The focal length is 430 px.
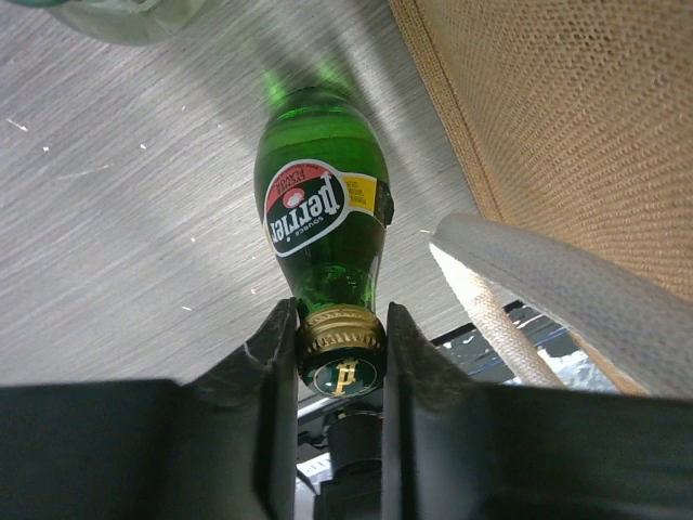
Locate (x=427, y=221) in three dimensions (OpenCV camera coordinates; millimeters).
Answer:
(61, -31, 325)

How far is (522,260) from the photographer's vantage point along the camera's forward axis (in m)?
0.102

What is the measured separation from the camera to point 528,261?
3.93 inches

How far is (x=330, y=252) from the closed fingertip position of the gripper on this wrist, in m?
0.020

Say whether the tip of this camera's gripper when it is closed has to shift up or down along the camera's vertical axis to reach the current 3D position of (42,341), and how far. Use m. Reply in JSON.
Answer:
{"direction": "down", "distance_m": 0.048}

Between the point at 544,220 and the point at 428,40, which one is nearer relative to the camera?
the point at 544,220

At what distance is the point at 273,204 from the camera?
171 millimetres

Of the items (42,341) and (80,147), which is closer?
(80,147)

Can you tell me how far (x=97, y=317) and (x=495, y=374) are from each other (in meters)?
0.386

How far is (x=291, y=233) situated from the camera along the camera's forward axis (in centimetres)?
16.0

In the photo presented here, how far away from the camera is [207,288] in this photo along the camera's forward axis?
335 millimetres

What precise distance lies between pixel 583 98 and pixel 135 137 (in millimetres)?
240

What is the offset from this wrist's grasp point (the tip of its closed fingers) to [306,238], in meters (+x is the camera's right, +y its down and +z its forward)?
(-0.012, -0.025, 0.006)

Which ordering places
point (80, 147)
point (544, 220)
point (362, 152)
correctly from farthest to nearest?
point (80, 147)
point (544, 220)
point (362, 152)

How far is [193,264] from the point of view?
320 millimetres

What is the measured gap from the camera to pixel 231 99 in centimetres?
25.0

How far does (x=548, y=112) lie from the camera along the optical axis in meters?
0.136

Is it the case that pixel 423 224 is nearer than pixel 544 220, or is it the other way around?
pixel 544 220

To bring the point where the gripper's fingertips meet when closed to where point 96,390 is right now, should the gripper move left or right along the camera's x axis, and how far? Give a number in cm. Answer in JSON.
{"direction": "left", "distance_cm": 1.8}

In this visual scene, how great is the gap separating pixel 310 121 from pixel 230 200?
12.0 centimetres

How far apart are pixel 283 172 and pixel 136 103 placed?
13.1 cm

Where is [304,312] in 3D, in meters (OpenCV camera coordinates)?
(-0.014, 0.016, 0.139)

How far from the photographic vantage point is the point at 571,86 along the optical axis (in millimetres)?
117

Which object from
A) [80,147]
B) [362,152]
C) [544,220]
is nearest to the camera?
[362,152]

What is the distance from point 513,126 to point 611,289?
106mm

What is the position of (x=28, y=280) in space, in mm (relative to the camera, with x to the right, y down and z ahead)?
(-232, 13, 307)

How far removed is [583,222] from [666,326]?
4.53 inches
